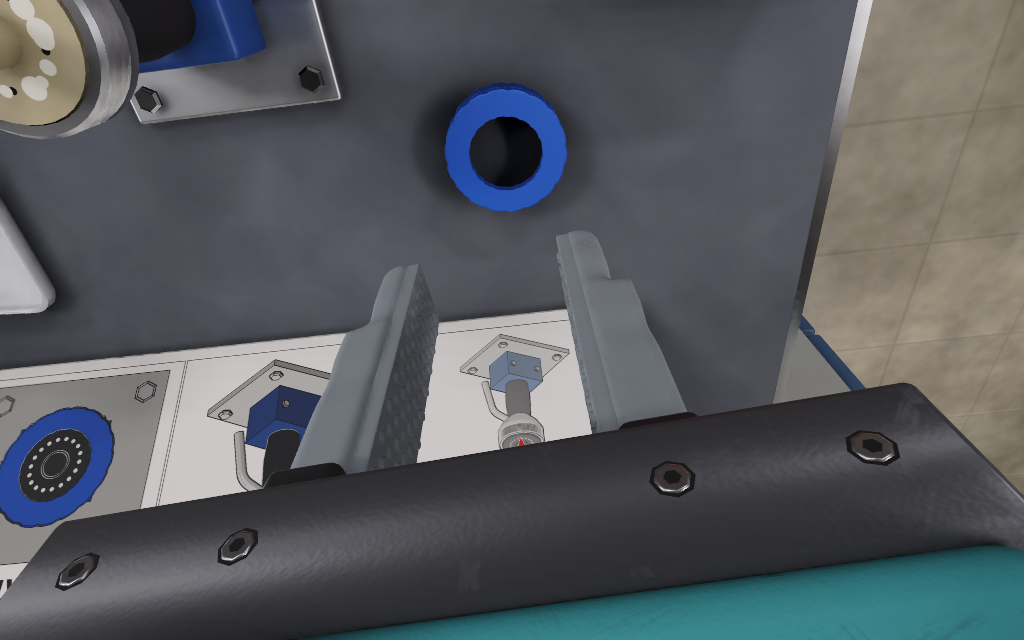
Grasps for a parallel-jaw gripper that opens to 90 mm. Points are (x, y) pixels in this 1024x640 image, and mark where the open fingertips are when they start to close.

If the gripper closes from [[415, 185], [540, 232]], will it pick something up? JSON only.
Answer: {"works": false, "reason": "slips"}

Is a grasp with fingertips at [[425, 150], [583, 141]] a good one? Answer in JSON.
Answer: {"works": true}

